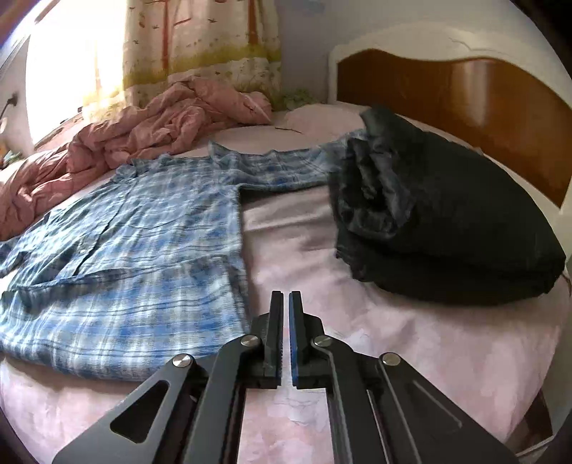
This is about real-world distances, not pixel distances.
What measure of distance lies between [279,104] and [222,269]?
1.17m

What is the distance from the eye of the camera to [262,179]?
36.6cm

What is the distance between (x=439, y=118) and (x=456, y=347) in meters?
0.75

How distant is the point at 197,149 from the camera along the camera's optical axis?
1.953 feet

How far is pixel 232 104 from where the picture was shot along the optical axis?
74.6cm

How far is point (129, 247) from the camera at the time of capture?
0.26 meters

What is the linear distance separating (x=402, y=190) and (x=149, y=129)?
2.537ft

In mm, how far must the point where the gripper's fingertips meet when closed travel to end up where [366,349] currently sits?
76

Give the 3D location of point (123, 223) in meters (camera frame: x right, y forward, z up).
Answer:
(-0.289, 0.315, 0.029)

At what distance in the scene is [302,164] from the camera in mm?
434

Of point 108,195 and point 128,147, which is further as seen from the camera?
point 128,147

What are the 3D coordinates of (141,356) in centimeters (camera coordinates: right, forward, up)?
(-11.5, 12.8, -9.3)

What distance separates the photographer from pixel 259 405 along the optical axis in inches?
4.61

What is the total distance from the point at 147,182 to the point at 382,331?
54.6cm

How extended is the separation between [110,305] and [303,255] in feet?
0.74

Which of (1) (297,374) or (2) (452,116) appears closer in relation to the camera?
(1) (297,374)

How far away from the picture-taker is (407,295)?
172 millimetres

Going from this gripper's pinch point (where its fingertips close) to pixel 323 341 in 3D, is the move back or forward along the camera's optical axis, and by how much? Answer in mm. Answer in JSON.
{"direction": "back", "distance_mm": 54}

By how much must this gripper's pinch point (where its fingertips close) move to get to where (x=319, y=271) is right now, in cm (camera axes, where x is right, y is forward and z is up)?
(3.3, 8.8, 0.4)

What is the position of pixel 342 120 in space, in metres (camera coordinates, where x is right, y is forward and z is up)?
(0.159, 0.533, 0.332)

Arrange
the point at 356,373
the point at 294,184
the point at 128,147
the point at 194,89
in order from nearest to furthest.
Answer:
the point at 356,373
the point at 294,184
the point at 128,147
the point at 194,89

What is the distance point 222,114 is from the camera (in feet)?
2.54

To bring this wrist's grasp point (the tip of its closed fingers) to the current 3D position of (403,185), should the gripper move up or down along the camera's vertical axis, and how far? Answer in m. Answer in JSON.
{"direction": "up", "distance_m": 0.078}

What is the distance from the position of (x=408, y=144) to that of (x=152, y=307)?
0.29 metres

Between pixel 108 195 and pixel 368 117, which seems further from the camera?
pixel 108 195

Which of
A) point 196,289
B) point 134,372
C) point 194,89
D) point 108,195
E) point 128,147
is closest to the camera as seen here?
point 134,372

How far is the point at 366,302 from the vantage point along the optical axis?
17.9 cm
